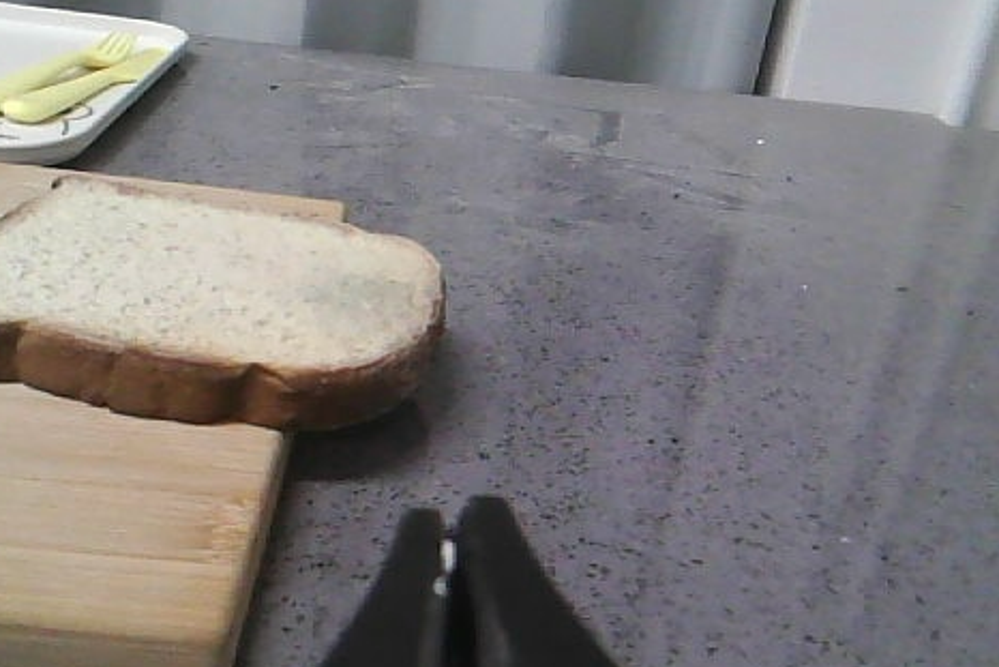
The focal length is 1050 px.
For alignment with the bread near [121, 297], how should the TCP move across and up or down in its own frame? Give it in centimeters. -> left 9.2 centimeters; down 3.0 centimeters
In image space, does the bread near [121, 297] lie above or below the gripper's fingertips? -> above
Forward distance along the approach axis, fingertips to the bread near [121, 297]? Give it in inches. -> around 6.6 inches
